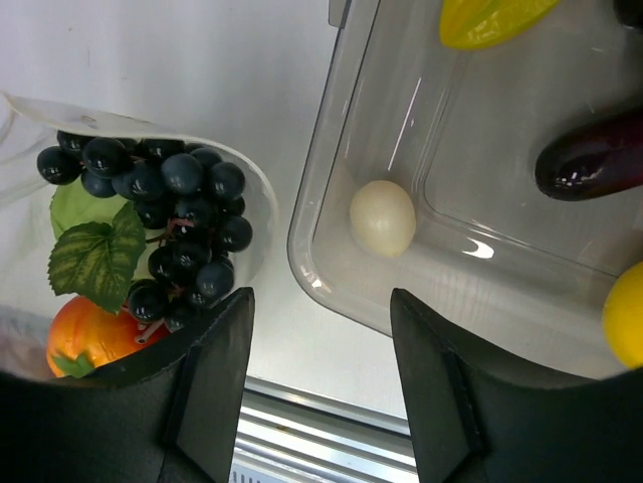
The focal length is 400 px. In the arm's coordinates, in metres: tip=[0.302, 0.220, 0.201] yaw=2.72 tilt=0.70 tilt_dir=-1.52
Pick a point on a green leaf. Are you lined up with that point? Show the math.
Green leaf: pixel (94, 256)
Going straight down, the gripper lands at: (397, 223)
Error right in the image: about -0.113 m
Error up in the image: about 0.007 m (measured parallel to the ground, though from here the point appears below the landing spot)
Image right, in the arm's axes = (cos(yaw), sin(yaw)) = (cos(2.72), sin(2.72)) = (-0.912, 0.409)
Image up, in the arm's axes = (-sin(yaw), cos(yaw)) = (-0.409, -0.912)
Move = error right * image right + error up * image up = -0.113 * (-0.912, 0.409) + 0.007 * (-0.409, -0.912) = (0.100, -0.053) m
New position = tip + move = (0.302, 0.220) + (0.100, -0.053) = (0.402, 0.167) m
Length of the move = sqrt(0.100^2 + (-0.053)^2) = 0.113 m
Lined up (within 0.02 m)? 0.113 >= 0.02, so no
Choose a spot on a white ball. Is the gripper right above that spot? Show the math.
White ball: pixel (383, 211)
Going straight down, the gripper lands at: (397, 223)
Error right in the image: about -0.010 m
Error up in the image: about 0.008 m
Image right, in the arm's axes = (cos(yaw), sin(yaw)) = (cos(2.72), sin(2.72)) = (-0.912, 0.409)
Image up, in the arm's axes = (-sin(yaw), cos(yaw)) = (-0.409, -0.912)
Move = error right * image right + error up * image up = -0.010 * (-0.912, 0.409) + 0.008 * (-0.409, -0.912) = (0.006, -0.011) m
New position = tip + move = (0.302, 0.220) + (0.006, -0.011) = (0.308, 0.209) m
Length of the move = sqrt(0.006^2 + (-0.011)^2) = 0.013 m
Lined up (within 0.02 m)? 0.013 < 0.02, so yes
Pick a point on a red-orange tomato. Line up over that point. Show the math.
Red-orange tomato: pixel (83, 329)
Going straight down, the gripper lands at: (397, 223)
Error right in the image: about -0.151 m
Error up in the image: about -0.045 m
Image right, in the arm's axes = (cos(yaw), sin(yaw)) = (cos(2.72), sin(2.72)) = (-0.912, 0.409)
Image up, in the arm's axes = (-sin(yaw), cos(yaw)) = (-0.409, -0.912)
Move = error right * image right + error up * image up = -0.151 * (-0.912, 0.409) + (-0.045) * (-0.409, -0.912) = (0.156, -0.021) m
New position = tip + move = (0.302, 0.220) + (0.156, -0.021) = (0.458, 0.199) m
Length of the move = sqrt(0.156^2 + (-0.021)^2) = 0.157 m
Already lined up (within 0.02 m)? 0.157 >= 0.02, so no
